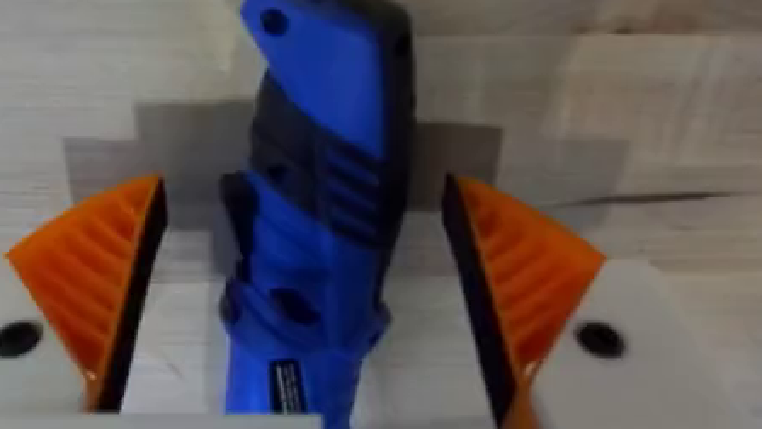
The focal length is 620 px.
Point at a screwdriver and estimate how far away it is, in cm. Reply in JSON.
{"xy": [320, 208], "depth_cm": 17.3}
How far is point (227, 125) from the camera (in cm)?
20.0
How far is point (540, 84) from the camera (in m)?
0.197
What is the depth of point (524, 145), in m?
0.208
